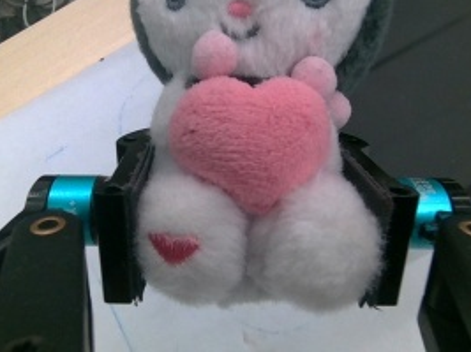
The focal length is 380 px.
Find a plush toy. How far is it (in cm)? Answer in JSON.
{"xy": [261, 2], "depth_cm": 6.4}
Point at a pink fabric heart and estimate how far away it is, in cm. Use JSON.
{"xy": [249, 131], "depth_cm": 5.6}
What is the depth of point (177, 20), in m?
0.068
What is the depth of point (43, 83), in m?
0.293
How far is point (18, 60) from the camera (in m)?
0.307
